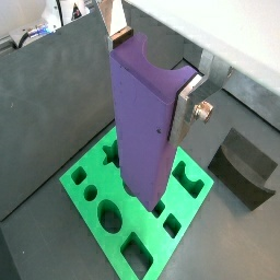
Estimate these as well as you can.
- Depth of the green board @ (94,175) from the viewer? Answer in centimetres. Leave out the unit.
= 34.8
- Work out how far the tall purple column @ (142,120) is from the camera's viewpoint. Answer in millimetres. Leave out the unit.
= 139
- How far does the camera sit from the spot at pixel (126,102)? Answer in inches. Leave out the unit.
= 5.7
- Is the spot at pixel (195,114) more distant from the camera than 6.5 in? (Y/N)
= N
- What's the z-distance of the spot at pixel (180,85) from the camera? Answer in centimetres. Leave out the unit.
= 11.7
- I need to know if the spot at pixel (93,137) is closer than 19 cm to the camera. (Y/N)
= N
